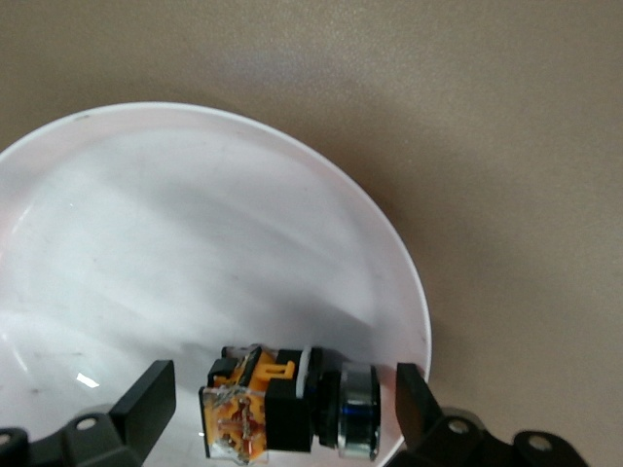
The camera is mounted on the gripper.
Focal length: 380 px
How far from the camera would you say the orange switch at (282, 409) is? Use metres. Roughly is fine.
0.13 metres.

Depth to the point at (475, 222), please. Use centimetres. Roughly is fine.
14 centimetres.

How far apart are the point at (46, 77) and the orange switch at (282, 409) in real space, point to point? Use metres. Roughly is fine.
0.14 metres.

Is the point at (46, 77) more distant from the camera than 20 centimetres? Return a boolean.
False

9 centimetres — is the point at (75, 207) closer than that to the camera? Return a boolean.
False

